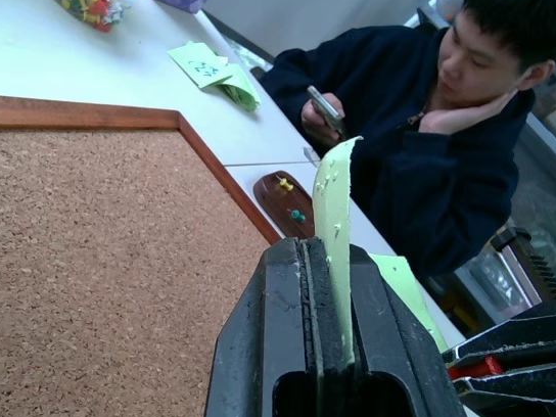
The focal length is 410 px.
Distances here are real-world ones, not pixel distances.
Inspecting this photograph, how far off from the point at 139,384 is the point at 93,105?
0.169 metres

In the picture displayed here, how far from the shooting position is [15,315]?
0.125 metres

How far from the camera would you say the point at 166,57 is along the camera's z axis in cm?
42.3

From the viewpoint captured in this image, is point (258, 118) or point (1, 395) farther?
point (258, 118)

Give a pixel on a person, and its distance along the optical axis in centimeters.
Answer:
(425, 127), 72.9 centimeters

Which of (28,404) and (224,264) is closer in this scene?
(28,404)

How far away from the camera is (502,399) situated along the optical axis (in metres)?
0.095

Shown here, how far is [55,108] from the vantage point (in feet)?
0.683

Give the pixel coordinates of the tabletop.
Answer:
(15, 55)

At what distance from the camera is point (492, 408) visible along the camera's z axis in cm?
9.7

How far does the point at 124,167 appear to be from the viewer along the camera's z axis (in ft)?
0.727

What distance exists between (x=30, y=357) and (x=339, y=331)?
0.348ft

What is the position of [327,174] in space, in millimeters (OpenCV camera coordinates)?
(11, -7, 88)

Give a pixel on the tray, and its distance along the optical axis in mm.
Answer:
[287, 201], 377 mm

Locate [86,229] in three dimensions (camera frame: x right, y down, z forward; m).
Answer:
(-0.082, 0.009, 0.171)

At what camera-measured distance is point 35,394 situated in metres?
0.114

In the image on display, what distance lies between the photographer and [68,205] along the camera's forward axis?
17.2 cm

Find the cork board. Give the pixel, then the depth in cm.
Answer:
[77, 280], 15.0 cm

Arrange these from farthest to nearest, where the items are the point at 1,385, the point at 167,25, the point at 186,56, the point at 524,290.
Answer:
1. the point at 167,25
2. the point at 186,56
3. the point at 524,290
4. the point at 1,385

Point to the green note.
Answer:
(334, 214)

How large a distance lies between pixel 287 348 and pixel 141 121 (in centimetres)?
24.3

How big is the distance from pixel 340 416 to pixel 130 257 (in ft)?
0.468
